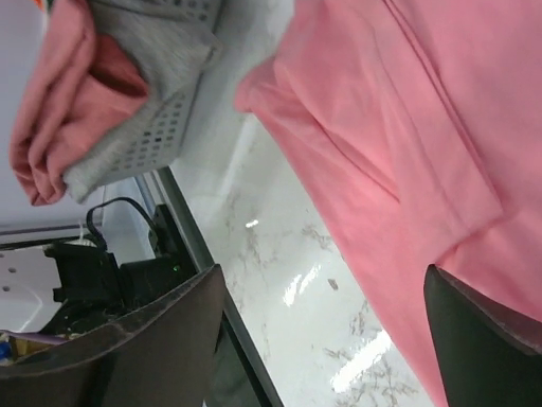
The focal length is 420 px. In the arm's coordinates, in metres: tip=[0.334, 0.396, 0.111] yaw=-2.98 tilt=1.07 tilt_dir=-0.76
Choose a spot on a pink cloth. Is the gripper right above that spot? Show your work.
Pink cloth: pixel (87, 87)
Spot straight below the gripper: (443, 252)
Error right in the image ≈ -0.230 m
Error up in the image ≈ 0.103 m
Image right, in the arm's axes = (cos(yaw), sin(yaw)) = (cos(-2.98), sin(-2.98)) = (-0.987, -0.161)
Image up, in the arm's axes = (-sin(yaw), cos(yaw)) = (0.161, -0.987)
Move = error right · image right + error up · image up = -0.230 · (-0.987, -0.161) + 0.103 · (0.161, -0.987) = (0.244, -0.065) m
Goal = tip + move = (0.334, 0.396) + (0.244, -0.065) = (0.578, 0.331) m
Distance to move = √(0.244² + (-0.065)²) = 0.253 m
Lined up (within 0.02 m)? 0.253 ≥ 0.02, so no
